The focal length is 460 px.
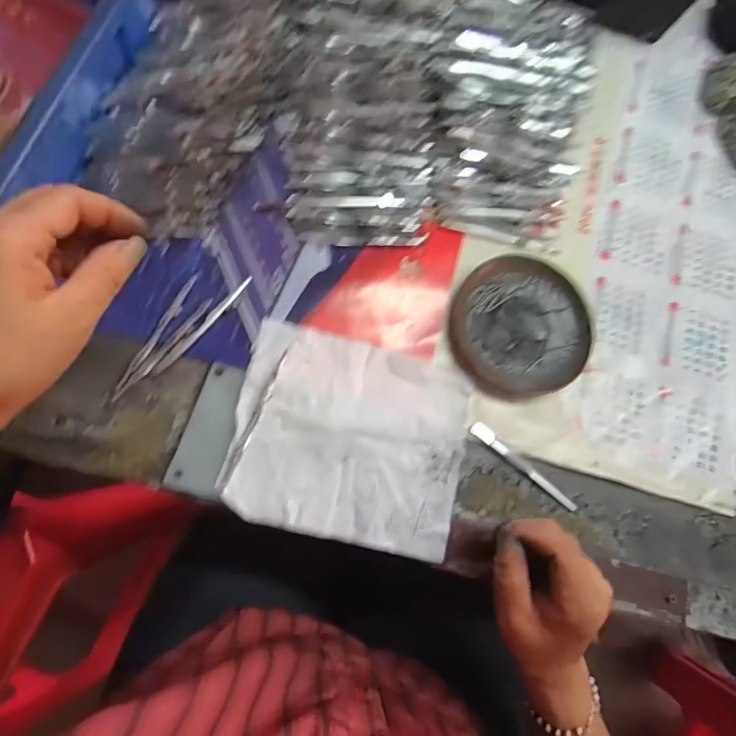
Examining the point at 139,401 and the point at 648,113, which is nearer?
the point at 139,401

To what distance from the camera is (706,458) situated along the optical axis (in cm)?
39.0

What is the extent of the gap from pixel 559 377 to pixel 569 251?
120 mm

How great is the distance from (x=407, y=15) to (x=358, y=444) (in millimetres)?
382

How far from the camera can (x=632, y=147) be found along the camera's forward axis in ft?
1.507

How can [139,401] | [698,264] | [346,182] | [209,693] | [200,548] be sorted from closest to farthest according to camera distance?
[209,693]
[139,401]
[346,182]
[698,264]
[200,548]

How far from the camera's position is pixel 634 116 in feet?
1.516

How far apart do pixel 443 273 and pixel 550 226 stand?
0.112m

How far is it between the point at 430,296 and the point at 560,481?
184 millimetres

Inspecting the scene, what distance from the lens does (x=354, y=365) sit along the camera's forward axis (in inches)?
14.32

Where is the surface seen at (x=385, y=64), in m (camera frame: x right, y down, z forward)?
(0.015, -0.259, 0.397)

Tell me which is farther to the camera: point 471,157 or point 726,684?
point 726,684

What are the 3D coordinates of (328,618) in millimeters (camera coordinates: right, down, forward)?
(-49, 314, 569)

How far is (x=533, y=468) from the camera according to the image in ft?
1.200

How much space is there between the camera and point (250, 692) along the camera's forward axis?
275 millimetres

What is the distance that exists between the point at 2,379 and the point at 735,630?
1.692 ft

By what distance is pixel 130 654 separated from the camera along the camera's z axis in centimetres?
44.4

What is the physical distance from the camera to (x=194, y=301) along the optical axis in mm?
364

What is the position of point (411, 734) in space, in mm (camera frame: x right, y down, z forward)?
(27, 230, 284)

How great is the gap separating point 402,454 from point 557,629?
14.7cm

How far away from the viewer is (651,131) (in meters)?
0.463

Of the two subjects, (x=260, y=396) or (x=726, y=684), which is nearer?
(x=260, y=396)

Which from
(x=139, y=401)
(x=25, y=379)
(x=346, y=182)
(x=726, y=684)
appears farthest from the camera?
(x=726, y=684)
